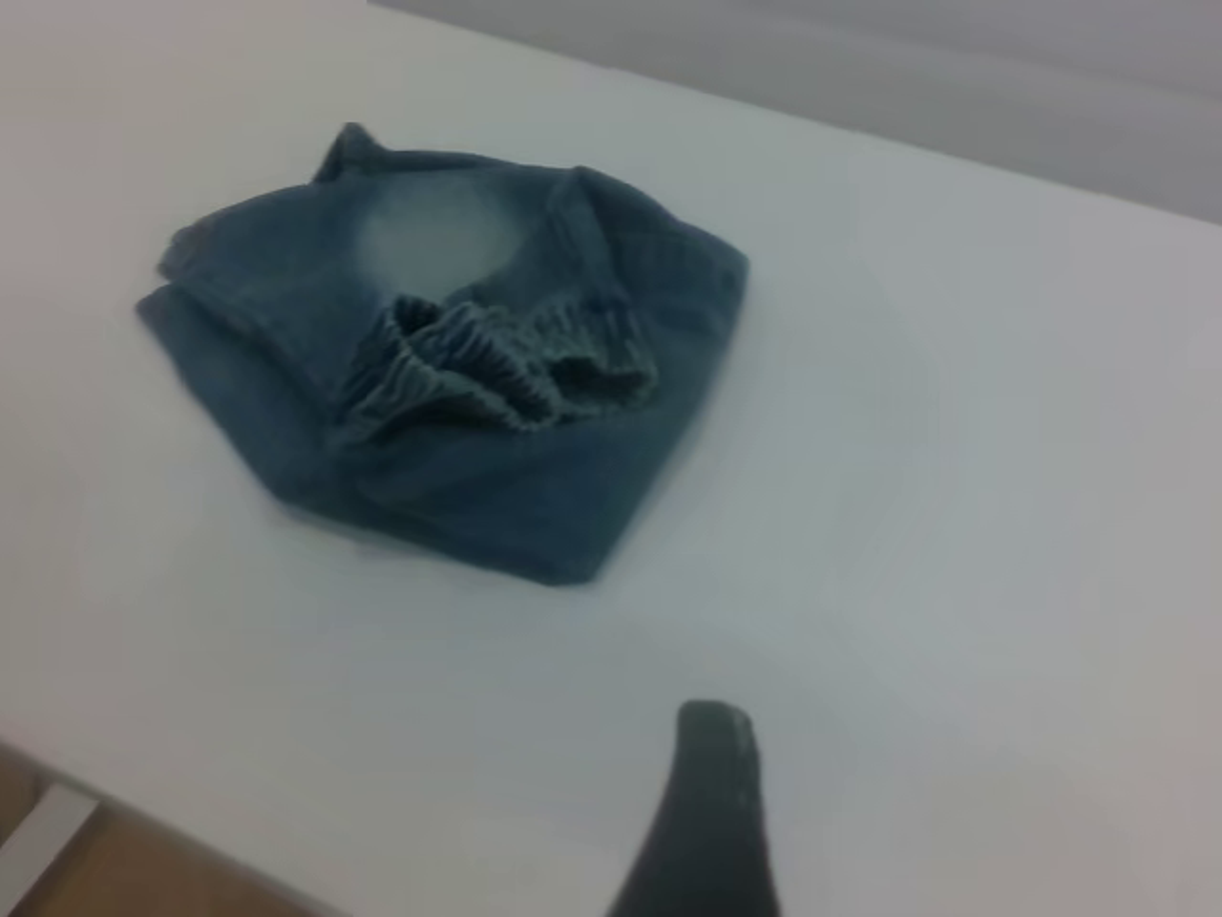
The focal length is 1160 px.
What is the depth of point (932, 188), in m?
0.726
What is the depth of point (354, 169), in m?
0.671
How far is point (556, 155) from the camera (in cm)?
74.6
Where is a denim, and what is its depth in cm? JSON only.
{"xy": [455, 352], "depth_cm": 49.5}
